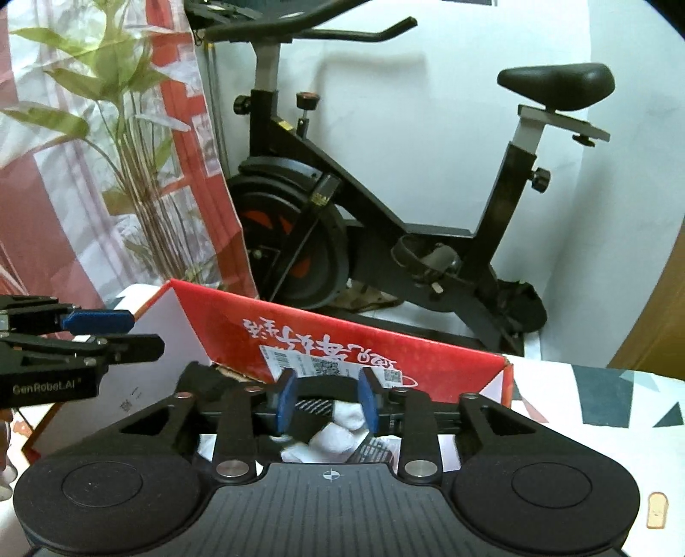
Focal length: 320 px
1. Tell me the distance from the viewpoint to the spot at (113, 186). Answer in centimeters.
44.2 cm
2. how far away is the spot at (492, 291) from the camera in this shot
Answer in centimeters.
81.4 cm
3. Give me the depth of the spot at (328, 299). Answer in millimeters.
963 mm
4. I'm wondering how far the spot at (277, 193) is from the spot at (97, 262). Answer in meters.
0.471 m
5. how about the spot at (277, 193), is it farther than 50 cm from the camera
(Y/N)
Y
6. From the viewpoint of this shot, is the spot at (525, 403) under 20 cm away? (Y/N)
N
